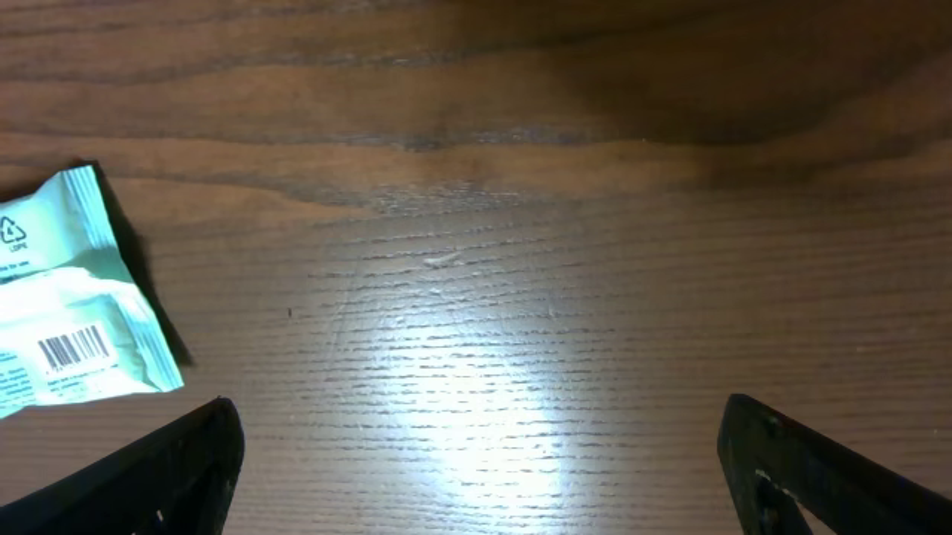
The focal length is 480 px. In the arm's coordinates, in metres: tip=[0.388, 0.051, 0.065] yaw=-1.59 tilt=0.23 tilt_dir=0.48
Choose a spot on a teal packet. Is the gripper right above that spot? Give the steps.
Teal packet: pixel (84, 347)
Spot straight below the gripper: (496, 316)
Gap right in the image: about -0.149 m
Gap up in the image: about -0.014 m
Image right, in the arm's axes = (cos(yaw), sin(yaw)) = (cos(-1.59), sin(-1.59)) = (-0.019, -1.000)
Image up, in the arm's axes = (-sin(yaw), cos(yaw)) = (1.000, -0.019)
Move = gap right * image right + gap up * image up = -0.149 * (-0.019, -1.000) + (-0.014) * (1.000, -0.019) = (-0.011, 0.149) m
Target = tip + move = (0.388, 0.051) + (-0.011, 0.149) = (0.377, 0.200) m
Distance to move = sqrt((-0.011)^2 + 0.149^2) = 0.149 m
Lined up (within 0.02 m)? 0.149 >= 0.02, so no
